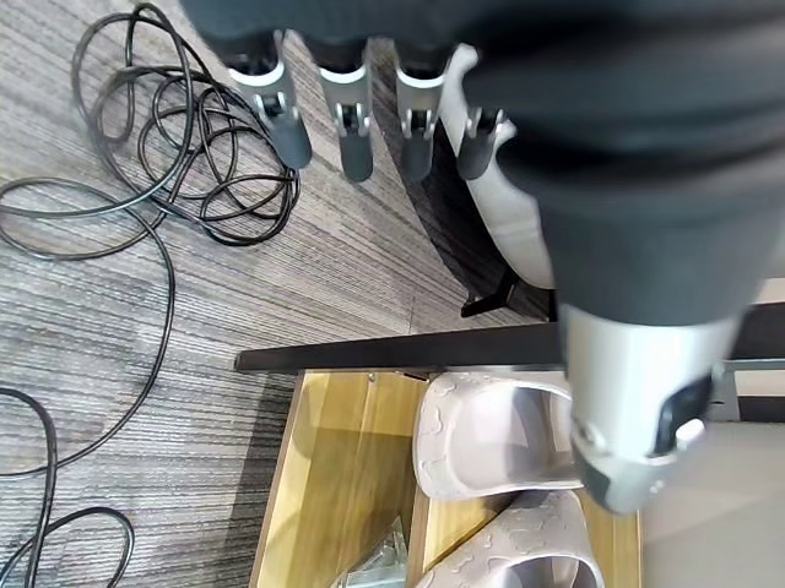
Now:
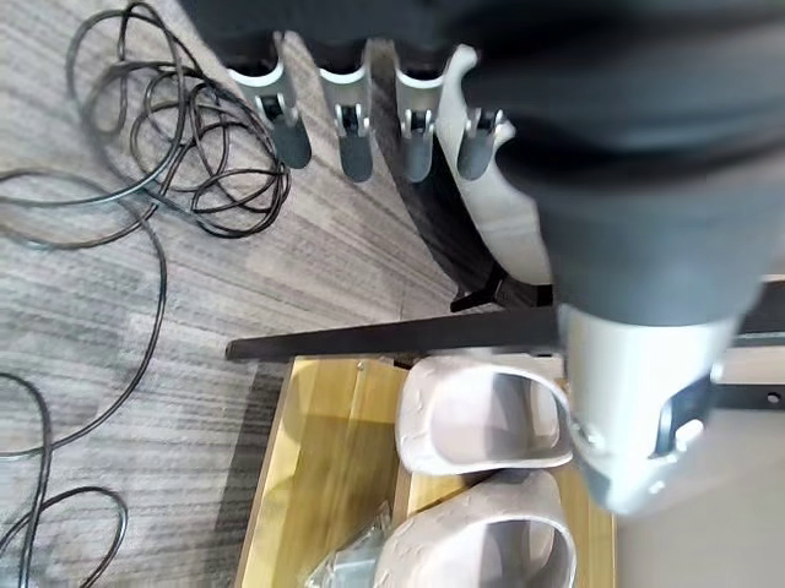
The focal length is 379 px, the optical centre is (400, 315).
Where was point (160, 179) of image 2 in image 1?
[168, 186]
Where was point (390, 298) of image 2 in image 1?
[400, 304]
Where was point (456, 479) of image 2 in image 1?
[476, 504]
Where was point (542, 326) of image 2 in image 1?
hidden
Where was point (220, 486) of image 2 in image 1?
[228, 503]
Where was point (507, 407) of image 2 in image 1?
[527, 422]
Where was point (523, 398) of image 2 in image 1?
[542, 412]
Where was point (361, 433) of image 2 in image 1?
[373, 446]
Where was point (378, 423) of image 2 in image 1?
[390, 435]
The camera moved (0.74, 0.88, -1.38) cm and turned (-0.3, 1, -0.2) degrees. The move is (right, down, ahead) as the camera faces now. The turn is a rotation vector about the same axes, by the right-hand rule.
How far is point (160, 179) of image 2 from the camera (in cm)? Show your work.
Match in image 1: (168, 186)
Lens distortion: small
With the camera's turn undone = (168, 186) rotated by (0.3, -1, 0.2) degrees = (159, 182)
Disparity in y = 182 - 179 = 3 px, too small to triangulate
Depth ~ 41.1 cm
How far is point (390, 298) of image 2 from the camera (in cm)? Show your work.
Match in image 1: (400, 304)
Lens distortion: small
With the camera's turn undone = (400, 304) rotated by (0.3, -1, 0.2) degrees = (393, 302)
Disparity in y = 302 - 298 = 4 px, too small to triangulate
Depth ~ 66.4 cm
